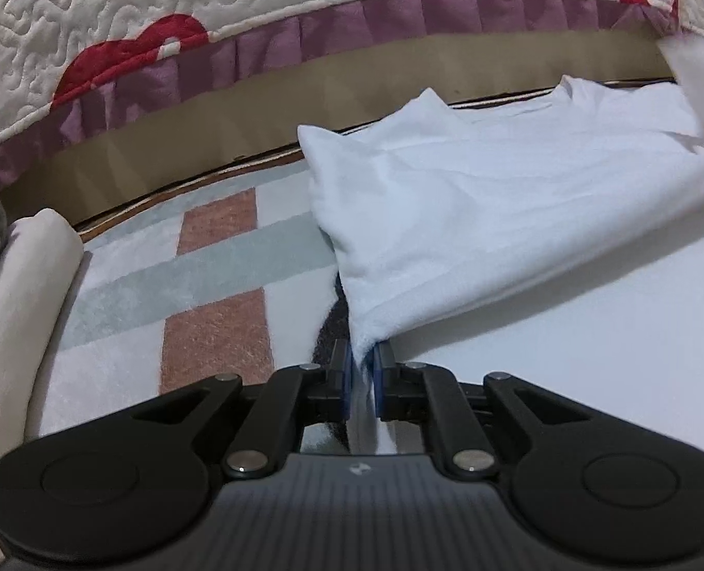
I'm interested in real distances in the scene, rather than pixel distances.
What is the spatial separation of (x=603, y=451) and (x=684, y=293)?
171 millimetres

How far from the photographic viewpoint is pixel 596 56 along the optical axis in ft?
1.170

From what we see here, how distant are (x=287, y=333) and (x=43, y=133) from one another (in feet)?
1.132

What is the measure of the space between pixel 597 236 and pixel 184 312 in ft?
0.797

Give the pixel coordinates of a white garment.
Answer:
(483,208)

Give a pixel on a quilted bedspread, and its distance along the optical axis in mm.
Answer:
(147, 6), 241 mm

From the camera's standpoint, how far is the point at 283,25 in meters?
0.288

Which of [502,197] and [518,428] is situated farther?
[502,197]

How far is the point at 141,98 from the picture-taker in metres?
0.289

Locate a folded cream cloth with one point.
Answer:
(17, 291)

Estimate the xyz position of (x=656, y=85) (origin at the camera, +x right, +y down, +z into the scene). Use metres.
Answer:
(0.361, -0.230, 0.303)

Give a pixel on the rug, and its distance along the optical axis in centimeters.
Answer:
(214, 271), 25.5 centimeters

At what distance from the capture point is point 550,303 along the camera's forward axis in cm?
17.2

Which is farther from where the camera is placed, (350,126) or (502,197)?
(350,126)

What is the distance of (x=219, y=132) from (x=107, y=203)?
0.516 feet

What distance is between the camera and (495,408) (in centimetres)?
8.5

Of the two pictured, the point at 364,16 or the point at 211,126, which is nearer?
the point at 364,16

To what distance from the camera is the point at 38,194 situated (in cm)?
32.1

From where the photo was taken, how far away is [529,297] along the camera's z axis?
0.176 m

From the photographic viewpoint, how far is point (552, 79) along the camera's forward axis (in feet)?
1.226

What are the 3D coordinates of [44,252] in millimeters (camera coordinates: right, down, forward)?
(-253, -23, 243)
